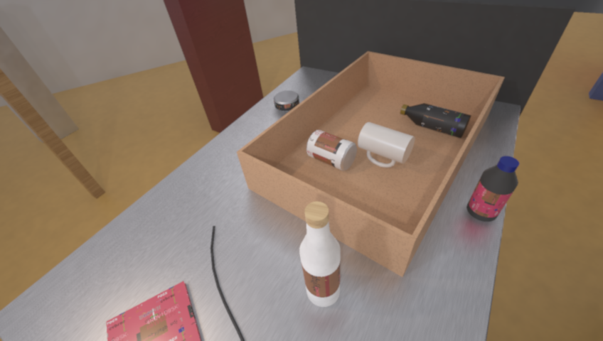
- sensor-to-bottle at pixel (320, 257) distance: 392 millimeters.
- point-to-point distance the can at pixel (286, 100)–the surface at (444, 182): 578 millimeters.
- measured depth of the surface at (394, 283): 515 millimeters.
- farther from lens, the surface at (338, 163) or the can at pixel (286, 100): The can at pixel (286, 100).
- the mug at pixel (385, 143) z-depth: 652 millimeters.
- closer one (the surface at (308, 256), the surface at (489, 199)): The surface at (308, 256).
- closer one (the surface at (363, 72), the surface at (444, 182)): The surface at (444, 182).
